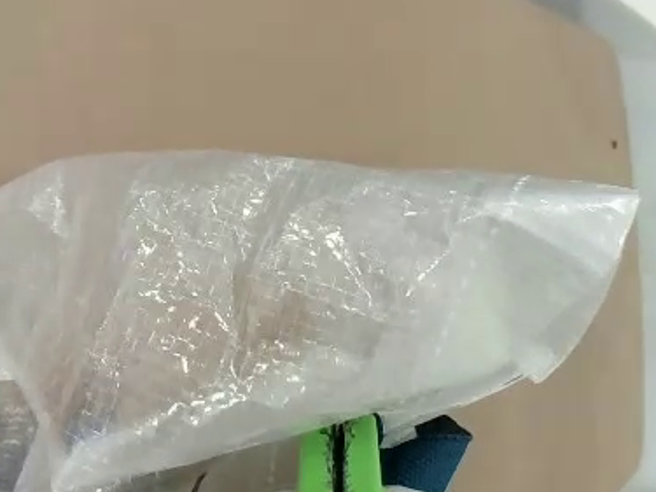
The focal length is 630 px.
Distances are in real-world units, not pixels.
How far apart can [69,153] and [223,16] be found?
0.407 ft

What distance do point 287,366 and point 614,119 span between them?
2.522 feet

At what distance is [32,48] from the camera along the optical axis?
0.268 metres

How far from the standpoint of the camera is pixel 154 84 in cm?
31.4

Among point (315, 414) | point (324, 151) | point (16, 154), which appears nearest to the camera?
point (315, 414)

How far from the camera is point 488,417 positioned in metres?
0.501

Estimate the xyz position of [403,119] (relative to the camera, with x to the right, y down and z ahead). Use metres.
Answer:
(0.053, -0.091, 0.448)

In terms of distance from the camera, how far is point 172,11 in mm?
322

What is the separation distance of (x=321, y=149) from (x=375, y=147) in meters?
0.051

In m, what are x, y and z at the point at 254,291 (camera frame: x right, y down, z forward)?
(-0.016, 0.009, 0.132)

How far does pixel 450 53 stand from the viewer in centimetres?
49.7

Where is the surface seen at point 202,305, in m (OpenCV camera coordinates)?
(-0.027, 0.012, 0.133)

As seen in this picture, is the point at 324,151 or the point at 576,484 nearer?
the point at 324,151

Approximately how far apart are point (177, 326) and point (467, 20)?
1.544 ft

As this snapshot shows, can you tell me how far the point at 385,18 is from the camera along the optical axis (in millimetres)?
444

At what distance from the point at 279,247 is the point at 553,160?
1.795 feet

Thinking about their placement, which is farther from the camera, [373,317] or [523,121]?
[523,121]

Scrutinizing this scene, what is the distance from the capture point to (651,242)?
132.5 centimetres

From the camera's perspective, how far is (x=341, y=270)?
0.132m

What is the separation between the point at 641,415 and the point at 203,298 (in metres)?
0.825

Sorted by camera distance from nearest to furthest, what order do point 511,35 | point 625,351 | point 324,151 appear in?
point 324,151, point 511,35, point 625,351

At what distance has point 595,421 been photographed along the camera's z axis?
66.5cm

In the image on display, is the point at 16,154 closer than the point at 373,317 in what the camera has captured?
No
